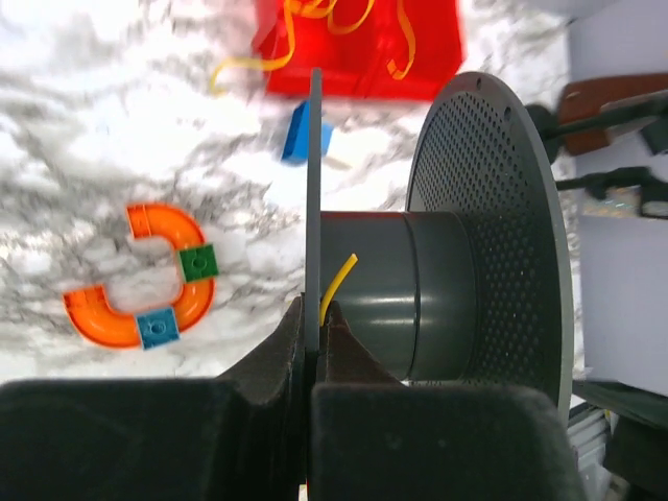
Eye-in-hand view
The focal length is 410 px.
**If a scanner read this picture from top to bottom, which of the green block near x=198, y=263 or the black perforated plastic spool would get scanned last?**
The green block

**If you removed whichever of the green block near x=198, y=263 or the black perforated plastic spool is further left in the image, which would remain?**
The black perforated plastic spool

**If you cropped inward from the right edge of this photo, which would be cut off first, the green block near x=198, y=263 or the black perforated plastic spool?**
The black perforated plastic spool

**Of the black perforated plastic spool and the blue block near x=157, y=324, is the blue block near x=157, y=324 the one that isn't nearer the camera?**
Yes

